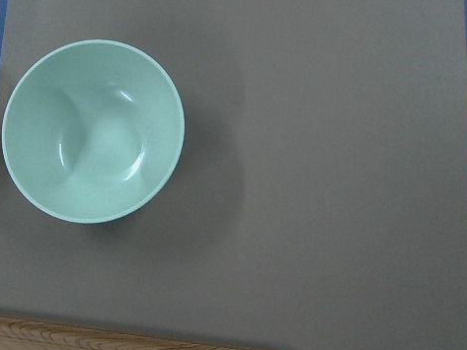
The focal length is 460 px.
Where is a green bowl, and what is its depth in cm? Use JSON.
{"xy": [93, 123], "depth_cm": 37.9}
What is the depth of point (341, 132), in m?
0.364
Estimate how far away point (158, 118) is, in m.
0.355
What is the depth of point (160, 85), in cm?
33.7
